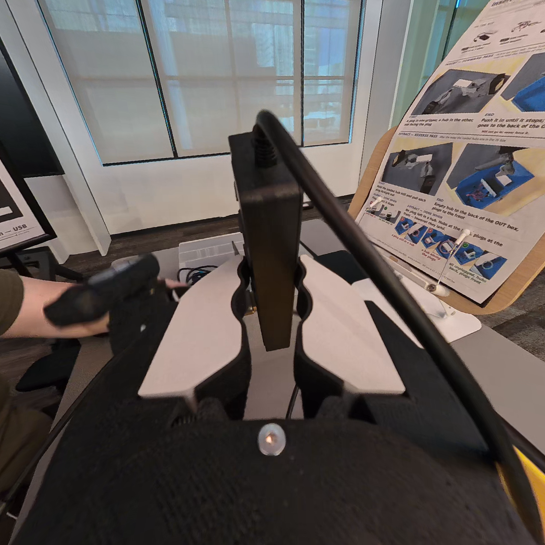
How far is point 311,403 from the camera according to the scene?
1.140 feet

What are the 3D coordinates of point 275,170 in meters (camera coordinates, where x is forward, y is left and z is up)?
(0.084, -0.001, 0.036)

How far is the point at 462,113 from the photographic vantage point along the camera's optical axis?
0.36m

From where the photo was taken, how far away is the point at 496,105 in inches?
12.76

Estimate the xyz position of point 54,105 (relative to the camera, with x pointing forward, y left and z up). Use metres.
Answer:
(2.084, 1.857, 1.425)

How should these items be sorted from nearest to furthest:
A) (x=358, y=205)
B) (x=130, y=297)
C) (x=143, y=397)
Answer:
(x=143, y=397) < (x=130, y=297) < (x=358, y=205)

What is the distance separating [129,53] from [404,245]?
115.97 inches

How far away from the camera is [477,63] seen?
14.33 inches

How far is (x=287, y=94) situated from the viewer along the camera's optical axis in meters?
2.75

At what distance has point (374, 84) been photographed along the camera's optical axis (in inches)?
113.90

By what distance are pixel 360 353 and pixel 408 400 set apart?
1.6 cm

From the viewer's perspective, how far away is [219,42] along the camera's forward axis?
7.613 feet

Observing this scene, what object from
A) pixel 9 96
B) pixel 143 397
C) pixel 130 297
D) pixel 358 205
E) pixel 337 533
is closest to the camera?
pixel 337 533

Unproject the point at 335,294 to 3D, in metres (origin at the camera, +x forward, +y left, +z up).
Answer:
(0.097, -0.025, -0.009)

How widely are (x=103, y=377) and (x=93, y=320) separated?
154mm

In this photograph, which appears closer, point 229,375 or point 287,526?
point 287,526

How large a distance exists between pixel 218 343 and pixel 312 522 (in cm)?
4.8

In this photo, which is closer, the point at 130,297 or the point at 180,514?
the point at 180,514

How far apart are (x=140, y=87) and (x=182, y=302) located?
9.930 feet

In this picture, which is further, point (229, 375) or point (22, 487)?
point (22, 487)

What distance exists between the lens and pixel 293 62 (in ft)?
8.60

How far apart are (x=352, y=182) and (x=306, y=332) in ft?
12.72

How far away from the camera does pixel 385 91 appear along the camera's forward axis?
2797 millimetres
